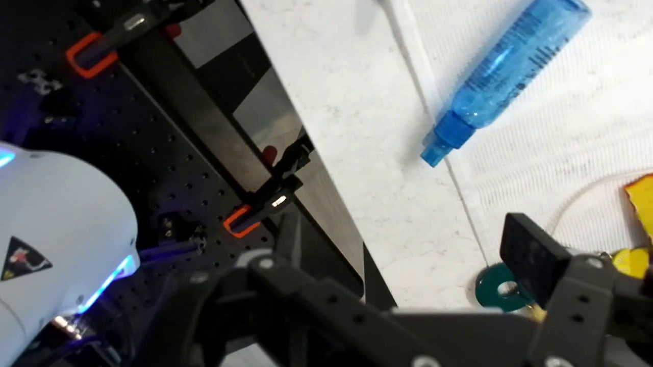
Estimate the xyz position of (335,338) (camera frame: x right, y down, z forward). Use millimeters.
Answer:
(1, 33, 81)

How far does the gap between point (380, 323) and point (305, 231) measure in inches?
14.52

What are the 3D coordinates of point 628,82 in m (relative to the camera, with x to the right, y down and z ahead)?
(0.199, -0.068, 0.250)

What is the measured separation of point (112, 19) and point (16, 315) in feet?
0.82

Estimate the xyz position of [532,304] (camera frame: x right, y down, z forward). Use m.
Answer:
(0.187, 0.110, 0.344)

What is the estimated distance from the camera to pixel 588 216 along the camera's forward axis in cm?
30.3

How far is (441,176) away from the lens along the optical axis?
291 millimetres

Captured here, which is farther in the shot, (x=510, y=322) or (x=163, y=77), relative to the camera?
(x=163, y=77)

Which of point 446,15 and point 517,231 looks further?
point 446,15

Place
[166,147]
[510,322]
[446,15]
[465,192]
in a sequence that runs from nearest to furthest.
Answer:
[510,322], [446,15], [465,192], [166,147]

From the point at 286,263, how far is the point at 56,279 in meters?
0.30

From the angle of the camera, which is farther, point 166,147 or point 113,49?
point 166,147

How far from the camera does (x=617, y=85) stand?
251 mm

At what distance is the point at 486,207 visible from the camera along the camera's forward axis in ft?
0.99

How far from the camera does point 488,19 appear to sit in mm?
234

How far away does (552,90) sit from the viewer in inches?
10.01

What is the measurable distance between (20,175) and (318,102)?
0.28 m

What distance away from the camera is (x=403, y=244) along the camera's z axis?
0.33 metres

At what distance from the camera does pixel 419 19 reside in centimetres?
23.5

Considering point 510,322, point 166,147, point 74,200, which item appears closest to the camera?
point 510,322

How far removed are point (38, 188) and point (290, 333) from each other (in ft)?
1.11

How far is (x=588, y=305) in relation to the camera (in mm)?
89

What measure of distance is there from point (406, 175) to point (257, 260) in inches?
7.75
